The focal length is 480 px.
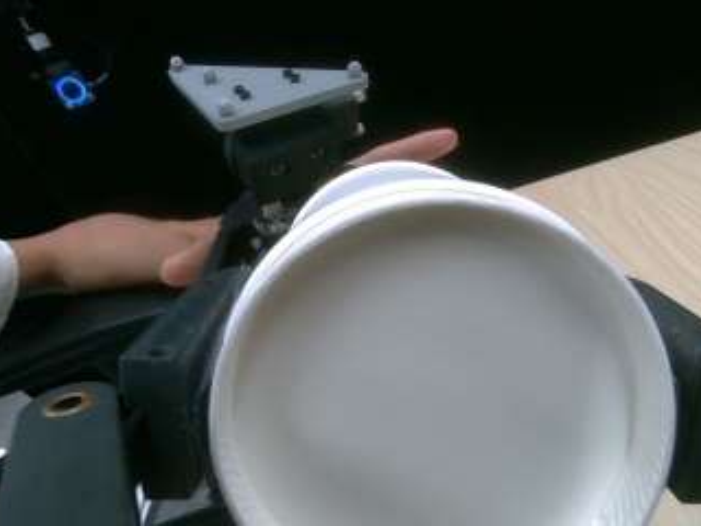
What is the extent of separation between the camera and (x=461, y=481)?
0.07m

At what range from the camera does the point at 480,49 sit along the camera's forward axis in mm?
787

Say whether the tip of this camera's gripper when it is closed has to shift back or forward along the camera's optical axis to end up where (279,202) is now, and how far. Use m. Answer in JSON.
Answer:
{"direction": "forward", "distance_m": 0.095}

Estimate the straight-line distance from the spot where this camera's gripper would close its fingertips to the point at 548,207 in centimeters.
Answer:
34.6

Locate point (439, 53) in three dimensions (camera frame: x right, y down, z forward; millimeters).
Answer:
(150, -351, 790)

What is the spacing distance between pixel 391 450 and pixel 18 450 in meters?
0.05

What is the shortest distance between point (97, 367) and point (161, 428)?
1.211 ft

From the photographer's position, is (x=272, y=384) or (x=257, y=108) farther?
(x=257, y=108)

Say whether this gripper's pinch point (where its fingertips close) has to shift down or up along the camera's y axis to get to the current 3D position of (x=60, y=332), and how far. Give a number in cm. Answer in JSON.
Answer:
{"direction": "down", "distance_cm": 4.8}

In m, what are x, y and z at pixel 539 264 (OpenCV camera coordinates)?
(0.028, 0.000, 0.069)

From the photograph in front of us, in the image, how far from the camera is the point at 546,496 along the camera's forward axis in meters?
0.07

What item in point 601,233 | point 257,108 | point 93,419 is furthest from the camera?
point 601,233

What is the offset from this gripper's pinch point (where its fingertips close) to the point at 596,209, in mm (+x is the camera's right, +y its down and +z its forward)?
(192, -51, 275)

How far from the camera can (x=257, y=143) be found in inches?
7.25

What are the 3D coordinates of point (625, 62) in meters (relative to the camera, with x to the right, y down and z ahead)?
(0.478, -0.348, 0.802)

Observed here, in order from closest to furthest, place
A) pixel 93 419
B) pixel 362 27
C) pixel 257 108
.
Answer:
pixel 93 419 → pixel 257 108 → pixel 362 27

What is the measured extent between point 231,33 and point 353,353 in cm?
82.4

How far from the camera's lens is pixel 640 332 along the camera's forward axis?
6.8 centimetres

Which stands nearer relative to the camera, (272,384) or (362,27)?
(272,384)

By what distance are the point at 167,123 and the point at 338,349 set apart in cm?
87.6

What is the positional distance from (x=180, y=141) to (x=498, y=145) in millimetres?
577

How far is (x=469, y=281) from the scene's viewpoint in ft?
0.23

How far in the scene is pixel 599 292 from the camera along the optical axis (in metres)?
0.07

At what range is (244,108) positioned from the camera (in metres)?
0.18

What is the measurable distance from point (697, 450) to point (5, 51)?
3.295 feet

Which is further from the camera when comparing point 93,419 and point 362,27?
point 362,27

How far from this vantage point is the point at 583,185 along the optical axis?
420 mm
